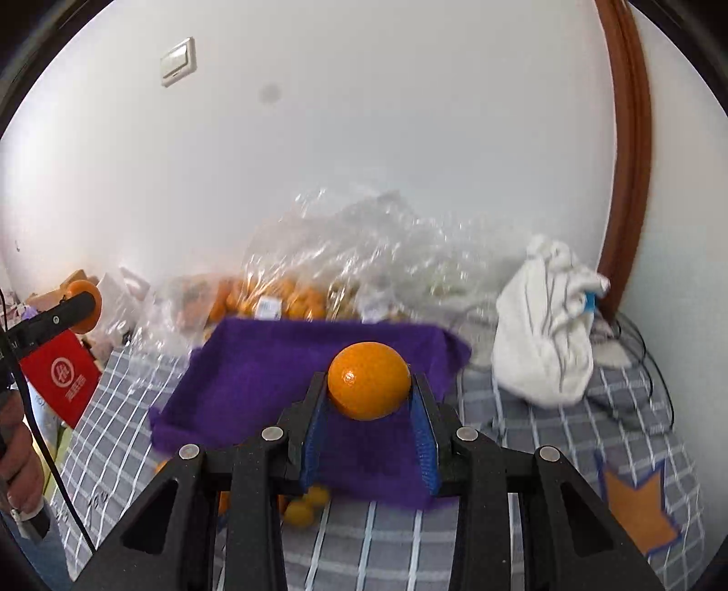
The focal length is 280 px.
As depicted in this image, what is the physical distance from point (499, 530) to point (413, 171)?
0.44m

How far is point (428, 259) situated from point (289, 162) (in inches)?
10.85

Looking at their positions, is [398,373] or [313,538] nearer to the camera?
[398,373]

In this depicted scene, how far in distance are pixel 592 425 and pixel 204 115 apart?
74.6 cm

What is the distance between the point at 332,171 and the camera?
408 millimetres

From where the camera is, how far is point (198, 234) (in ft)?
1.62

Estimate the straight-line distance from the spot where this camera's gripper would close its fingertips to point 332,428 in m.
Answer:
0.18

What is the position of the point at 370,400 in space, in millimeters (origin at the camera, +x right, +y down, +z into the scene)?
(0, 34, 101)

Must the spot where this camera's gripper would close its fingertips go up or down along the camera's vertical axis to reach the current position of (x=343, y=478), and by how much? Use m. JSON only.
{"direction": "down", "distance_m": 0.108}

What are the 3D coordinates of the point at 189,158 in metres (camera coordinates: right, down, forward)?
(-0.344, -0.289, 0.397)

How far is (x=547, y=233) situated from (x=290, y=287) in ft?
1.52

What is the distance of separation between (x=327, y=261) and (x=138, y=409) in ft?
1.32

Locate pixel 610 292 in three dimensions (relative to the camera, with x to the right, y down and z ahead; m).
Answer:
(0.491, -0.035, 0.413)

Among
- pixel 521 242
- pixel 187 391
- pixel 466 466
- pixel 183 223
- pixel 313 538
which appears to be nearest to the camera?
pixel 466 466

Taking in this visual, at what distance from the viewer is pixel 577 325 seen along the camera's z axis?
11.13 inches

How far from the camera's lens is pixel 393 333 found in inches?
14.08

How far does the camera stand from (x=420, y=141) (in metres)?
0.37

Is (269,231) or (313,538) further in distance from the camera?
(269,231)

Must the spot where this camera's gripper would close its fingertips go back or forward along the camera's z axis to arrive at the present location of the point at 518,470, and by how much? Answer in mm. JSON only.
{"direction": "back", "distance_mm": 68}

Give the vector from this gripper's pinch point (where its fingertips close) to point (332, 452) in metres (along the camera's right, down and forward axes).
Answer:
(-0.039, 0.109, 0.131)

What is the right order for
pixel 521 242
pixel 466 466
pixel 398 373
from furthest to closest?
1. pixel 521 242
2. pixel 398 373
3. pixel 466 466

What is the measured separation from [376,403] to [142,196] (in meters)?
0.69

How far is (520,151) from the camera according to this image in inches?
13.69

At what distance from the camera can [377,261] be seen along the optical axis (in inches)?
16.62

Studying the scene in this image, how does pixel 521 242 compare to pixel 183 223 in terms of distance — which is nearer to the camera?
pixel 521 242

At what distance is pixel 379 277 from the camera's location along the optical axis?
421mm

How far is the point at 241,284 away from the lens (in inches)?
18.82
